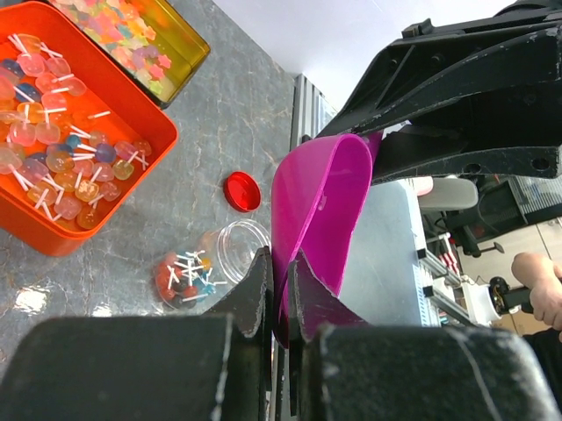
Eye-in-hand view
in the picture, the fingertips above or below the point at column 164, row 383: above
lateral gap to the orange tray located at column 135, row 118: left 177 mm
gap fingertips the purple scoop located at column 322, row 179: 37 mm
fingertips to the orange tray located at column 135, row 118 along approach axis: 265 mm
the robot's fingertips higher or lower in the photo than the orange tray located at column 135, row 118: lower
